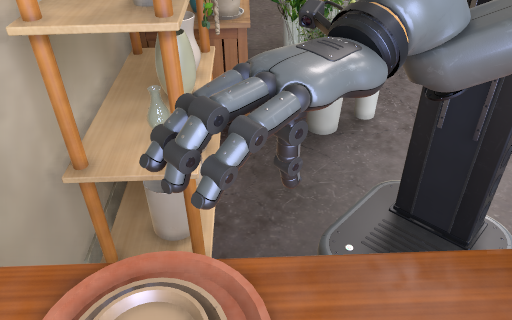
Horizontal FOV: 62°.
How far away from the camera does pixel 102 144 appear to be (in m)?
1.163

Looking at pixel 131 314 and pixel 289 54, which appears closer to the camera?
pixel 289 54

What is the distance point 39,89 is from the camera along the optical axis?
1.046 meters

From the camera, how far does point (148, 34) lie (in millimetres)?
1779

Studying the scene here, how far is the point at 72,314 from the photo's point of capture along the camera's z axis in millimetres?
398

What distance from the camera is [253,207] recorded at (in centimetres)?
160.7

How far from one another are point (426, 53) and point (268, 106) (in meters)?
0.188

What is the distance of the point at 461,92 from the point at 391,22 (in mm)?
125

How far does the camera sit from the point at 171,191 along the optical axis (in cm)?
25.1

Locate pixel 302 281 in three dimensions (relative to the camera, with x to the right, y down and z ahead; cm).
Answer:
(4.7, 12.4, 43.3)

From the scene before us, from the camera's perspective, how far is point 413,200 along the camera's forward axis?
115.3 centimetres

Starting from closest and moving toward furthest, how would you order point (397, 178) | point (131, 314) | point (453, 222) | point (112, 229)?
1. point (131, 314)
2. point (453, 222)
3. point (112, 229)
4. point (397, 178)

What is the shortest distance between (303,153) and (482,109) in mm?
1015

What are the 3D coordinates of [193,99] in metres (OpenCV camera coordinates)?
(-0.040, -0.038, 0.269)

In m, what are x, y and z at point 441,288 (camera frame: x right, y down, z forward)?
(0.185, 0.128, 0.423)

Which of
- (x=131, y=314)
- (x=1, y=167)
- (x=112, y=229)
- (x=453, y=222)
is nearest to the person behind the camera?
(x=131, y=314)

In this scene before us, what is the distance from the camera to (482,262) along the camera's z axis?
0.448 meters

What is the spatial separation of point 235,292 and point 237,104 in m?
0.227

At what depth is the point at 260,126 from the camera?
0.238 metres

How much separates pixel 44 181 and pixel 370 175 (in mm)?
1215

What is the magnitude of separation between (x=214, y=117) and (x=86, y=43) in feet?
4.207

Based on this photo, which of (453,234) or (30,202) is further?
(453,234)

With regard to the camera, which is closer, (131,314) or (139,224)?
(131,314)
